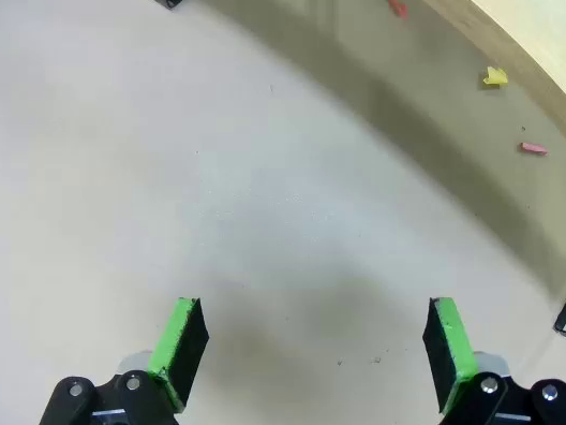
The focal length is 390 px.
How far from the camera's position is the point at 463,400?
0.079 metres

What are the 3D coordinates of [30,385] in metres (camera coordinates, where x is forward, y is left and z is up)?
(0.225, 0.191, -0.129)

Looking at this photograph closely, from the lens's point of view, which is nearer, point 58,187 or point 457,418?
point 457,418

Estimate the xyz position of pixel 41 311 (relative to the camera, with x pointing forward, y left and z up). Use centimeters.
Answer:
(23.0, 17.1, -6.9)

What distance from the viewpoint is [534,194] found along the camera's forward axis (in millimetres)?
256

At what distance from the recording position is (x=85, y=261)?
0.234m

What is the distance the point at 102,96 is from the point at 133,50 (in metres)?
0.038

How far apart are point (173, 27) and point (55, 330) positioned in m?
0.227

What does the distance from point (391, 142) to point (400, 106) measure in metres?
0.027

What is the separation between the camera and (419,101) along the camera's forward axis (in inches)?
9.98

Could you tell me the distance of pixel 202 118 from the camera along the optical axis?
243 millimetres

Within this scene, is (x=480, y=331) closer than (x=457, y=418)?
No

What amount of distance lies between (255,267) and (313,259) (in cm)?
3.7

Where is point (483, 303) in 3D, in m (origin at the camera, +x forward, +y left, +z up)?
(0.249, -0.145, -0.066)

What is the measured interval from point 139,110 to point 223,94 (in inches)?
2.26

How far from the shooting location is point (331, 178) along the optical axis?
247mm

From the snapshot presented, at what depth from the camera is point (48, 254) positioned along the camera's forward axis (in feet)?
0.762

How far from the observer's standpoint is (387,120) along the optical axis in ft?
0.824

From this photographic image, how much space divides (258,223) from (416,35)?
7.10 inches

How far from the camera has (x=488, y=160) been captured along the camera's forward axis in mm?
255
